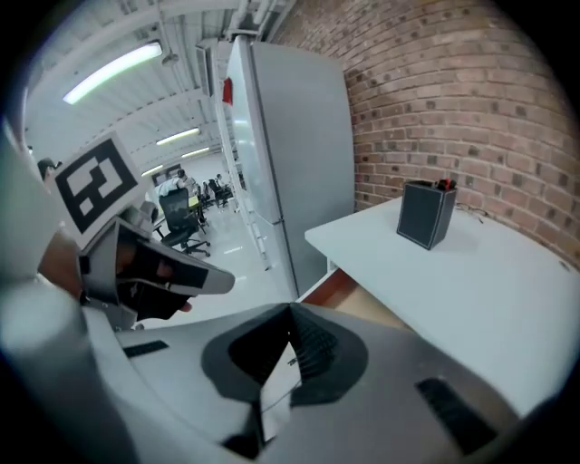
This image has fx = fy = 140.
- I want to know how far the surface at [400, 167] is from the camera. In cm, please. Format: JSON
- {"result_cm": 52}
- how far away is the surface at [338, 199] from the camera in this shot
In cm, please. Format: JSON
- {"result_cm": 73}
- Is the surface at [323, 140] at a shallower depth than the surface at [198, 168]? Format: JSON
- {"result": true}
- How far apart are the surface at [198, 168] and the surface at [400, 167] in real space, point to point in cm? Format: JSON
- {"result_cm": 511}
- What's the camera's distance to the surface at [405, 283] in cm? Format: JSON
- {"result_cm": 17}
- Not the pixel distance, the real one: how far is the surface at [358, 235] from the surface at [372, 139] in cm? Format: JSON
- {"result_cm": 66}
